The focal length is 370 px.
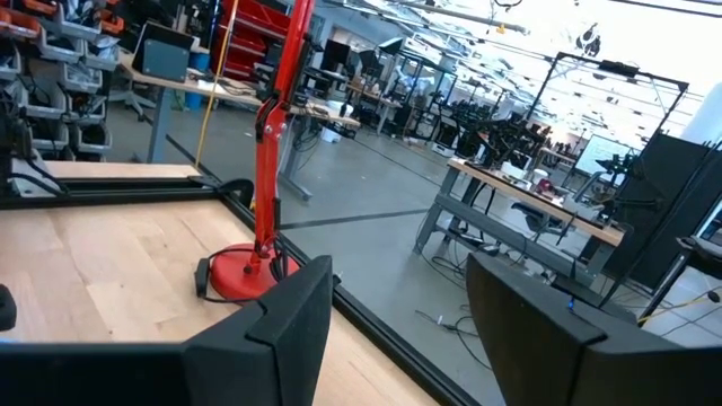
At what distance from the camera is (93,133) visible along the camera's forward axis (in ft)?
6.838

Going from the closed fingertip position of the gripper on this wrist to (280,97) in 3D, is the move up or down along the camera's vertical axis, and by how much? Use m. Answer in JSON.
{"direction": "up", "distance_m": 0.142}

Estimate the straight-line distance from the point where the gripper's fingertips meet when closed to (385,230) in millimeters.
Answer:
3254

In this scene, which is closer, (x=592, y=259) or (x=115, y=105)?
(x=592, y=259)

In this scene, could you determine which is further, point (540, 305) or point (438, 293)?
point (438, 293)

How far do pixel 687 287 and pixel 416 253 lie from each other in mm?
1874

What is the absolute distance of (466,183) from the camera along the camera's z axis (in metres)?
3.419

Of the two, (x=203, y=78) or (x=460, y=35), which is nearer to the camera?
(x=203, y=78)

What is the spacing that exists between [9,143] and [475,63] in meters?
5.296

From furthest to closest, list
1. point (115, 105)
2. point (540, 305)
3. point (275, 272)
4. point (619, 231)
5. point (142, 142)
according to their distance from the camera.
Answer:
point (115, 105), point (142, 142), point (619, 231), point (275, 272), point (540, 305)

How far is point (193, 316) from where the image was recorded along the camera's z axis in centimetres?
49.0

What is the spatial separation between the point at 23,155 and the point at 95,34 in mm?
1736

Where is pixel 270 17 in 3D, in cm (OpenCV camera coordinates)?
(-135.0, -275.3, 530.4)

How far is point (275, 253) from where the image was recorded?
574 mm

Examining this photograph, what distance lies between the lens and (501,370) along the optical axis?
8.4 cm

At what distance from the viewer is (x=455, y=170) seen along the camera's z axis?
294.5 centimetres

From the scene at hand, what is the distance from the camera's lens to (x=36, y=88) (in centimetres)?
189.2

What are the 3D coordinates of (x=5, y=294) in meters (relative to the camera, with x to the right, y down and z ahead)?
(-0.307, 0.077, 0.311)

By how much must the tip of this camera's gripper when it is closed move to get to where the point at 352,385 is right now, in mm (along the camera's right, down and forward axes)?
(-24, 218, 369)

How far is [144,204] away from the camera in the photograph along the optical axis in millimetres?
694

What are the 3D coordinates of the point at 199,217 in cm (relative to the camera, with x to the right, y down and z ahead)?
(-32.6, 2.3, 72.6)

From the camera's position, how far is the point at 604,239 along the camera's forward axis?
7.341ft

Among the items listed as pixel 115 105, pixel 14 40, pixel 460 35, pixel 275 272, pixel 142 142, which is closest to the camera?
pixel 275 272

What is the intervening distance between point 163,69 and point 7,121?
191.5 centimetres

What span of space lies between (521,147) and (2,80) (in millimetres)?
3337

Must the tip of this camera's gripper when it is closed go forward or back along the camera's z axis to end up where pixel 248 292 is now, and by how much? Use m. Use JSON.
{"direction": "forward", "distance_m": 0.426}

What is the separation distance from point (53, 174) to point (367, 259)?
2.209 meters
